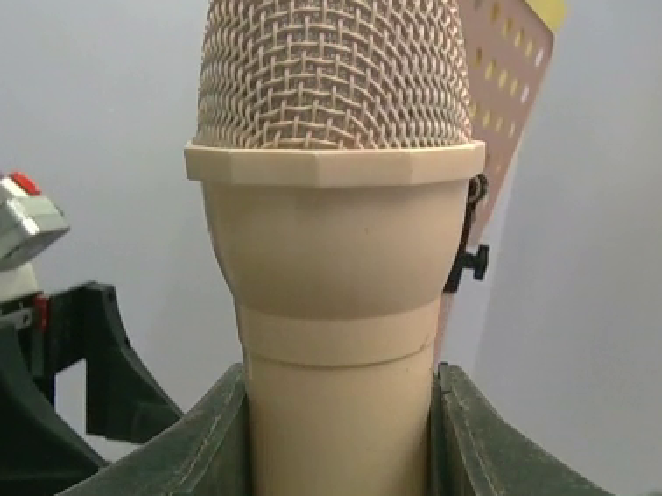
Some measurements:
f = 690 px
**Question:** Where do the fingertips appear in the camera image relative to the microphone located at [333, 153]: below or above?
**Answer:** below

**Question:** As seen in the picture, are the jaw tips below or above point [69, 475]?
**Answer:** above

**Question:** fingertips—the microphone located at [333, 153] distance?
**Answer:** 6.5 centimeters

